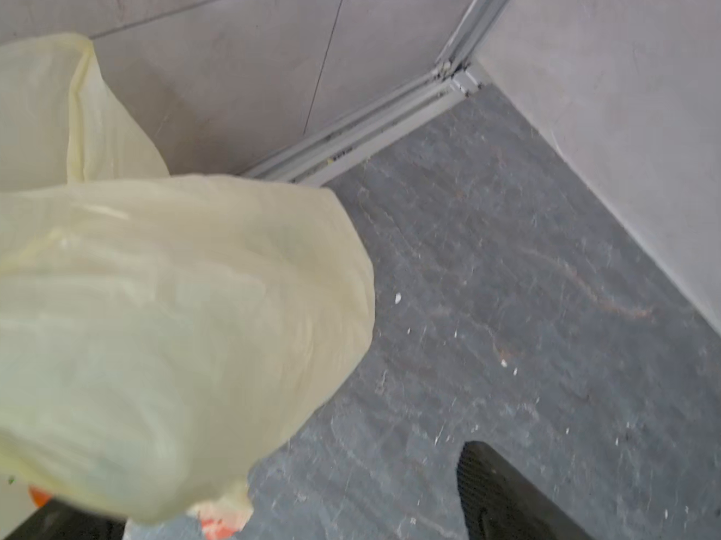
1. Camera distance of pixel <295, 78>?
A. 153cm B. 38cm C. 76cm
B
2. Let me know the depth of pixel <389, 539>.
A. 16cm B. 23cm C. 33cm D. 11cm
C
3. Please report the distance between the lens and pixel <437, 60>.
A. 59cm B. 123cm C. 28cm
A
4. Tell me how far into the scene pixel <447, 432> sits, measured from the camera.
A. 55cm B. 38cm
B
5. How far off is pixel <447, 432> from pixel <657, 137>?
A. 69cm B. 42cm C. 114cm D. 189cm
B
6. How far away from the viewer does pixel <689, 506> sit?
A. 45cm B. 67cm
A
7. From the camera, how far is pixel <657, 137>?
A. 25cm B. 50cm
B
